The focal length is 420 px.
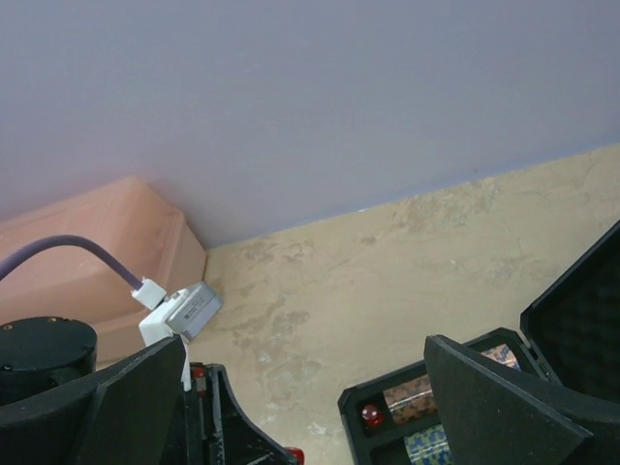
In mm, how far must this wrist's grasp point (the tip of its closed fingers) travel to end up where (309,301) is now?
494

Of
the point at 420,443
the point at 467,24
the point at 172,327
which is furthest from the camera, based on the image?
the point at 467,24

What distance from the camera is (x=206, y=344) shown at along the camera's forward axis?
65.9 cm

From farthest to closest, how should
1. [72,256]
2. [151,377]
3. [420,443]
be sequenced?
[72,256], [420,443], [151,377]

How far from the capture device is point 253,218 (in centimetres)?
74.1

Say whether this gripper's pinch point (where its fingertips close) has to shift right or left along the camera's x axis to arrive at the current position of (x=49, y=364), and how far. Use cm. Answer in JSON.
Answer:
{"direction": "left", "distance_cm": 13.0}

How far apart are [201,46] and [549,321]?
51.0cm

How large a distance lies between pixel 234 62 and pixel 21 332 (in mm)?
417

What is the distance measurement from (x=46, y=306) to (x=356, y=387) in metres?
0.439

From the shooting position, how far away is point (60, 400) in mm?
80

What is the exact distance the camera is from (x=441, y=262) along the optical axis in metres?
0.591

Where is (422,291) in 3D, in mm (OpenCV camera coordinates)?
(154, 80, 574)

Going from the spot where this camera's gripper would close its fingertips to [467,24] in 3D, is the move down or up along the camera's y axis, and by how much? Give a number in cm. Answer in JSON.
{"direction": "up", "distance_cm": 28.7}

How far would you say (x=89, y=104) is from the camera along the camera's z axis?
0.580 metres

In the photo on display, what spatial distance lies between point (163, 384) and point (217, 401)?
195 mm

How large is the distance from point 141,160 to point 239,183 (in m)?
0.153

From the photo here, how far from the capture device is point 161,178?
0.675 m

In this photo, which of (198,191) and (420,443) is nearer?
(420,443)

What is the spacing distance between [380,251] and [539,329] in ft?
0.850

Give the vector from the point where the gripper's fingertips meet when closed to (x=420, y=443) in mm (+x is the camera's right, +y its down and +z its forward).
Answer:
(108, 163, 250)

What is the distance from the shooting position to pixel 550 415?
71 mm

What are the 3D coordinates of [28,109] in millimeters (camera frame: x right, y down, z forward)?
(-395, -172, 586)

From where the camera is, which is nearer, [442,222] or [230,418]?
[230,418]

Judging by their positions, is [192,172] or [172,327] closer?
[172,327]

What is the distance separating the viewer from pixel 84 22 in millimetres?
504

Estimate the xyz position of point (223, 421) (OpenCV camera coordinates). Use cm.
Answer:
(-6.4, 13.9, 30.5)

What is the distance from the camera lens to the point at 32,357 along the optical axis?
213 millimetres
